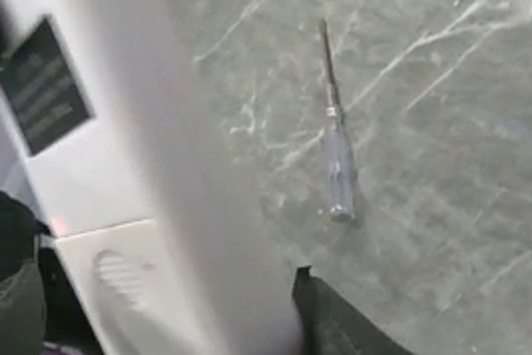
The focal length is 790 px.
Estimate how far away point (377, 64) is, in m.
0.420
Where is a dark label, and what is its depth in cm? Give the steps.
Pixel: (40, 86)
Edge pixels: (22, 46), (62, 137)
Apparent size = sqrt((62 - 22)^2 + (137 - 46)^2) = 99 px
Real size: about 1.6 cm
Distance from the camera = focal length * real size / apparent size = 790 * 1.6 / 99 = 12.8 cm
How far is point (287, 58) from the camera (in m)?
0.485
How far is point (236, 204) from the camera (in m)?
0.118
